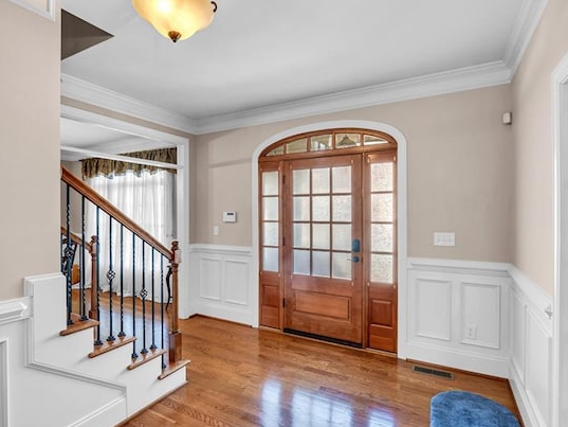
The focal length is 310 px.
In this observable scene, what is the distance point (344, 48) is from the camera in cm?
248

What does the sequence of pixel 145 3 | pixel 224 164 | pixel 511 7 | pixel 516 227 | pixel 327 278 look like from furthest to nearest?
pixel 224 164 > pixel 327 278 > pixel 516 227 > pixel 511 7 > pixel 145 3

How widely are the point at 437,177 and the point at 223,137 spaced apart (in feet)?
8.79

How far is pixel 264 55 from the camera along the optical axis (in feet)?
8.49

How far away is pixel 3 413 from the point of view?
1.54 m

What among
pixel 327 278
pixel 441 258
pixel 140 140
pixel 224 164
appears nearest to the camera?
pixel 441 258

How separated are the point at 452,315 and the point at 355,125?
210 cm

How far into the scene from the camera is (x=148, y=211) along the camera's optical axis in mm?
5282

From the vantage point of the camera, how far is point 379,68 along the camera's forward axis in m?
2.84

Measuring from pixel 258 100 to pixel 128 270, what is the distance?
386 centimetres

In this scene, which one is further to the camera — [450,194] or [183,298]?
[183,298]

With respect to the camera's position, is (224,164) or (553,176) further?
(224,164)

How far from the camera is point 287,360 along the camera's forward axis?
309 cm

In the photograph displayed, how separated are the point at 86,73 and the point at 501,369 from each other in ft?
15.0

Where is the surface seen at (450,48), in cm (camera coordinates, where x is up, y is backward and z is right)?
(130, -252, 131)

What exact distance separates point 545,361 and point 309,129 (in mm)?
2845

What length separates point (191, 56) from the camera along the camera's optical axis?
2.60 metres

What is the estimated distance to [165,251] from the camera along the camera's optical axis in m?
2.54

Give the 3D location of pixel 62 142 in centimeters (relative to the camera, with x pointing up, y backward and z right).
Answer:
(127, -557, -397)

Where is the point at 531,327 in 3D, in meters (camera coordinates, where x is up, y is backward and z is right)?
(-0.75, -2.08, 1.62)

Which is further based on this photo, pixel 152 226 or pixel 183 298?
pixel 152 226

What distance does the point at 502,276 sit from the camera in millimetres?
2773

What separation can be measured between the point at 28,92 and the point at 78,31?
2.90ft
